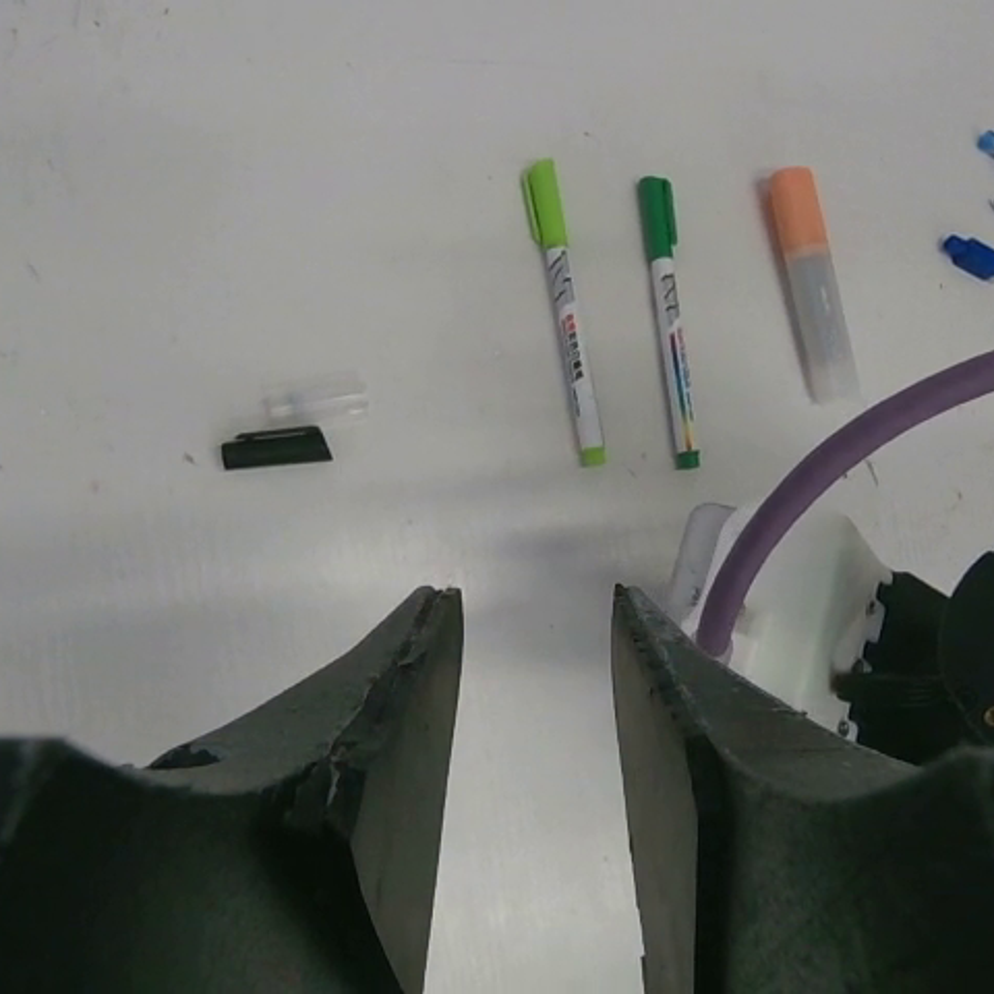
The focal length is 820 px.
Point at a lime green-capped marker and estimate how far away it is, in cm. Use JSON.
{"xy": [543, 206], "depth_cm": 36.7}
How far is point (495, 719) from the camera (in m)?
0.340
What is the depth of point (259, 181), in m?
0.337
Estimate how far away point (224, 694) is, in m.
0.310
